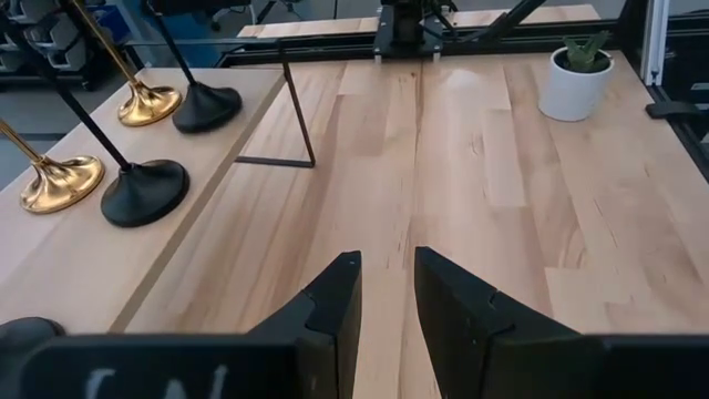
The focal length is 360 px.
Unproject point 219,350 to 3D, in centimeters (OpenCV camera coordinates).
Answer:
(-1.4, 1.5, 3.5)

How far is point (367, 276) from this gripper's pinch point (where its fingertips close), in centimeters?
28.2

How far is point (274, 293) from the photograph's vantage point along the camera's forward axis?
1.263 feet

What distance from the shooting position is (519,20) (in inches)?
23.67

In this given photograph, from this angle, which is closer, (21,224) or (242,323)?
(21,224)

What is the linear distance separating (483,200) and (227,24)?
3.130 meters

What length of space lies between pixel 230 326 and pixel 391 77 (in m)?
0.479

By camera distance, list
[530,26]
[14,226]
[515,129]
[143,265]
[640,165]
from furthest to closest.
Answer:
1. [530,26]
2. [515,129]
3. [640,165]
4. [14,226]
5. [143,265]

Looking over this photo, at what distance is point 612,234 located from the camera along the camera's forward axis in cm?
38.3

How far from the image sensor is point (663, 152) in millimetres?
449

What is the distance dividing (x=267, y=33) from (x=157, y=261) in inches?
27.45

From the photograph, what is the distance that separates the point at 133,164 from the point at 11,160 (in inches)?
102.15

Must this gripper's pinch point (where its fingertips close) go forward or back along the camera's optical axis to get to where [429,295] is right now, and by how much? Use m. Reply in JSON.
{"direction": "back", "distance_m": 0.019}

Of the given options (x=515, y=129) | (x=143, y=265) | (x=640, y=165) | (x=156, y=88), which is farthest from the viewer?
(x=515, y=129)

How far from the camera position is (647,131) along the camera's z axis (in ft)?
1.564

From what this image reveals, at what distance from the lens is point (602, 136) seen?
1.572 ft

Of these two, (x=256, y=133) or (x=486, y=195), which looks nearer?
(x=486, y=195)

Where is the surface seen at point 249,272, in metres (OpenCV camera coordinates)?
(-0.122, 0.079, 0.407)

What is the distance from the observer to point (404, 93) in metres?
0.596

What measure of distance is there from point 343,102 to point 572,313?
441 mm

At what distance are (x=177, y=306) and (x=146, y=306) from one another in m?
0.038

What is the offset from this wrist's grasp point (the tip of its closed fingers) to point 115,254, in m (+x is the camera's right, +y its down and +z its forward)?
(-0.183, 0.018, 0.145)

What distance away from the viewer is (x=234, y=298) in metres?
0.387

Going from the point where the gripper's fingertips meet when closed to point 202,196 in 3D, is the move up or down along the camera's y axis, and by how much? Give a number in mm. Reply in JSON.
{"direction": "up", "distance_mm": 24}

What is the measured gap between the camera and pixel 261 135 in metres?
0.568

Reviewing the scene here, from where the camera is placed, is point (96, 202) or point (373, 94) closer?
point (96, 202)

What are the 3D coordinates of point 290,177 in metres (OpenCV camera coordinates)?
(-0.092, -0.034, 0.499)
